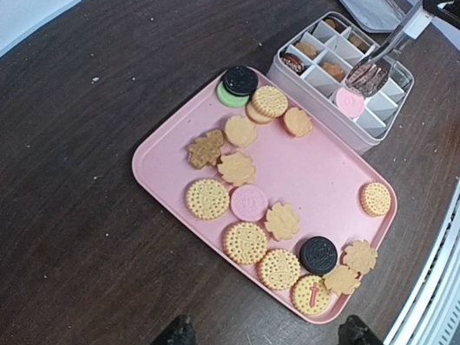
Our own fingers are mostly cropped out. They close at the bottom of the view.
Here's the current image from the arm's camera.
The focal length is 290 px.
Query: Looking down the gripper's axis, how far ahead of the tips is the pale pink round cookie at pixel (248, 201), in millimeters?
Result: About 231 millimeters
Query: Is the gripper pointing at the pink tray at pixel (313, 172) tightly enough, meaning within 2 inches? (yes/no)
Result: No
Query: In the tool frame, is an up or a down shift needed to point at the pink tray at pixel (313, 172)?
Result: Down
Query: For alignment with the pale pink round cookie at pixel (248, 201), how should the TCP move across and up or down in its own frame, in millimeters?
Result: 22 millimeters left, 74 millimeters down
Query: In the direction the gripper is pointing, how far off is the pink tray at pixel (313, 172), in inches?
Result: About 11.1 inches
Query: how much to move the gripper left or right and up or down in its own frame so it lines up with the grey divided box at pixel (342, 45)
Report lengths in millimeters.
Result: 118 millimeters right, 108 millimeters up
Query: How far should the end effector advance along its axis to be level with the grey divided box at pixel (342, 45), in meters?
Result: About 0.408 meters
